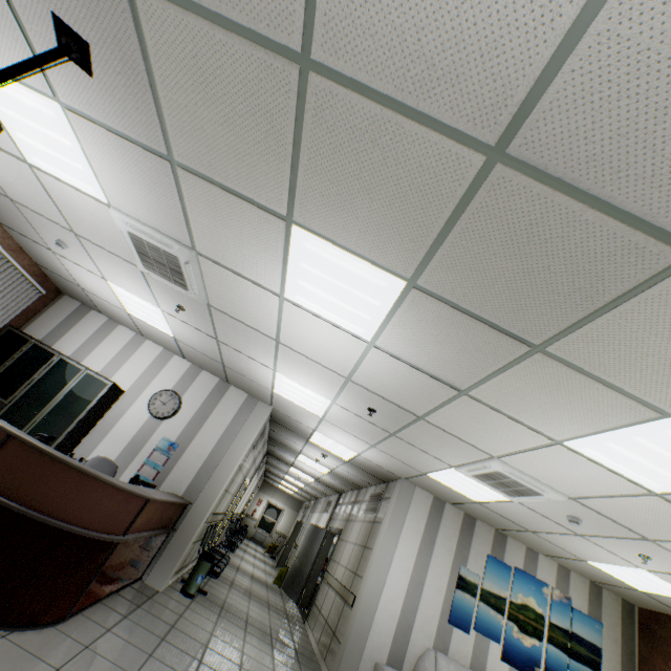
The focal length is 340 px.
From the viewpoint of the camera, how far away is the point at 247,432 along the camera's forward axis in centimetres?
646

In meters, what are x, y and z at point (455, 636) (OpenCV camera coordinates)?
(2.02, 5.07, 5.64)

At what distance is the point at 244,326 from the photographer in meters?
4.29

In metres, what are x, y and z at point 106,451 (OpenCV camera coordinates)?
(-4.02, 2.04, 5.89)

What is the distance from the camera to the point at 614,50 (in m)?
1.15

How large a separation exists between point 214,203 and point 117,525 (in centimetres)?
328

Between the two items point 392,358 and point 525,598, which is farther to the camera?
point 525,598

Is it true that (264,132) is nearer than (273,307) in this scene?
Yes

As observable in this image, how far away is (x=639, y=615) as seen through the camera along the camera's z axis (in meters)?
6.31

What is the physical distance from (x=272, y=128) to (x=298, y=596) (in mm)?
11647

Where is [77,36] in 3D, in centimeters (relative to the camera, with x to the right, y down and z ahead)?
(-156, -181, 202)

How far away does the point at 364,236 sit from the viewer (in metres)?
2.27

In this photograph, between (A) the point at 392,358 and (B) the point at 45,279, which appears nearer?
(A) the point at 392,358

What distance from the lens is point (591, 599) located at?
6.32 m

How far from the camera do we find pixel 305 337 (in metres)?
3.78

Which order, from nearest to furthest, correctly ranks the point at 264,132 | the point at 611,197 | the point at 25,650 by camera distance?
the point at 611,197
the point at 264,132
the point at 25,650

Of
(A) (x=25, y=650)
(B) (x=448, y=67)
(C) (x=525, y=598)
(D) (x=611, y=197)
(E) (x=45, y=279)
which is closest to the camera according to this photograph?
(B) (x=448, y=67)

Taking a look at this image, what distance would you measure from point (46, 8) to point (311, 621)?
33.6 feet

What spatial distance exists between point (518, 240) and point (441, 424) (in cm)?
268

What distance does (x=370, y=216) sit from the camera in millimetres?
2119

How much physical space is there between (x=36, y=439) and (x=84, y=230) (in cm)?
252

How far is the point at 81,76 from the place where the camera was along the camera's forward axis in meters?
2.26

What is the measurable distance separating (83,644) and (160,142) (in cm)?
433
